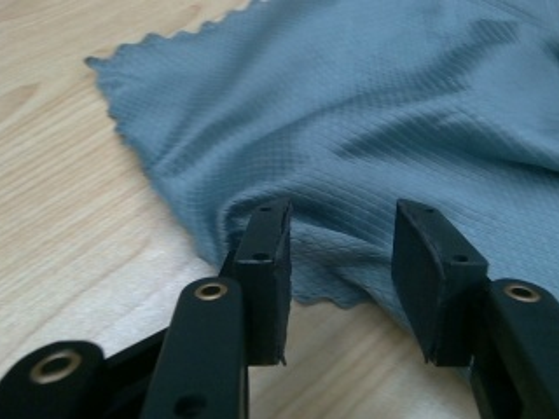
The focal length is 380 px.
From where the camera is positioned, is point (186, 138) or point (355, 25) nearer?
point (186, 138)

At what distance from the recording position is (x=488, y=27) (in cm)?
17.3

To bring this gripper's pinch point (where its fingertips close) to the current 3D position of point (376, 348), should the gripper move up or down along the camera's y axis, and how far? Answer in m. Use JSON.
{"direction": "down", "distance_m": 0.035}

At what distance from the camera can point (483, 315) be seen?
0.221ft

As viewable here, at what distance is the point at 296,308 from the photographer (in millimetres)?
121

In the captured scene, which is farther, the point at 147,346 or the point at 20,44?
the point at 20,44

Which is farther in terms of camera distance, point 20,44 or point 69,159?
point 20,44

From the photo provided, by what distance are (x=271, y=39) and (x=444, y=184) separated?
0.107 m

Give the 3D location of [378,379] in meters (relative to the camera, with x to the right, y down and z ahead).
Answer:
(0.029, 0.050, 0.110)

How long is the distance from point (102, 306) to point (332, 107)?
11.1cm

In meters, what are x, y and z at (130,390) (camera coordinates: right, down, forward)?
(-0.024, 0.029, 0.062)

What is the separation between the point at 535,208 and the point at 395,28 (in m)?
0.108

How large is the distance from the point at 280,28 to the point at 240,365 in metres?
0.170

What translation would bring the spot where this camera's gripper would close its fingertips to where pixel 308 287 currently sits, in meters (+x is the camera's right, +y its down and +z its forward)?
(-0.009, 0.016, 0.003)

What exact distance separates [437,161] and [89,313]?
0.129m

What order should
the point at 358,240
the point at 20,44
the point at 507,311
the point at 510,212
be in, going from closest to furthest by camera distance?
the point at 507,311
the point at 358,240
the point at 510,212
the point at 20,44

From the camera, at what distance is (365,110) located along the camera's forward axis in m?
0.139

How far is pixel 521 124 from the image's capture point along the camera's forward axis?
131mm

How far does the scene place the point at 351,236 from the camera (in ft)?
0.367

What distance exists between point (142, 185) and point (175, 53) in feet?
0.234

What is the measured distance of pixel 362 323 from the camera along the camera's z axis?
0.385ft

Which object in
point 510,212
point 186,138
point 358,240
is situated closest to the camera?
point 358,240

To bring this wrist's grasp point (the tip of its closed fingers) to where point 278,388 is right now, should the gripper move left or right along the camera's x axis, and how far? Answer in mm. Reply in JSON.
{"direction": "left", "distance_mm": 18}

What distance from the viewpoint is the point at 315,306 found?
0.396ft

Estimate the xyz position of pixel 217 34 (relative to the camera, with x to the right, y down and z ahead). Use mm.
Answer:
(-29, -84, 183)

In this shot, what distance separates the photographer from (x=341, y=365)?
0.112m

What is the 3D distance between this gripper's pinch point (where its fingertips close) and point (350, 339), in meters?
0.033
